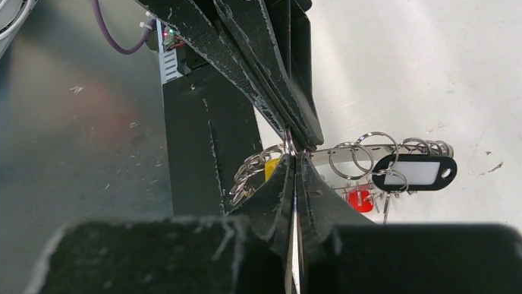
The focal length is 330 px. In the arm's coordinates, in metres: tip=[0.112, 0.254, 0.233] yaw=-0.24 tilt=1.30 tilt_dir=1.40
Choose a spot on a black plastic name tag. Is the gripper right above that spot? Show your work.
Black plastic name tag: at (429, 172)
Spot straight below the gripper: (347, 218)
Offset right in the picture ≈ 0.062 m
Offset up in the picture ≈ 0.001 m
Picture right, in the arm's axes = (cos(yaw), sin(yaw)) = (cos(-0.24), sin(-0.24)) = (0.971, -0.238)
Picture up, in the arm's axes = (-sin(yaw), cos(yaw)) = (0.238, 0.971)
Move = offset right × picture right + offset up × picture up = 0.062 × (0.971, -0.238) + 0.001 × (0.238, 0.971) = (0.060, -0.014) m
New position = tip + move = (0.112, 0.254) + (0.060, -0.014) = (0.172, 0.240) m
Distance to move = √(0.060² + (-0.014)²) = 0.062 m
Lined up (within 0.02 m)? 0.062 ≥ 0.02, so no
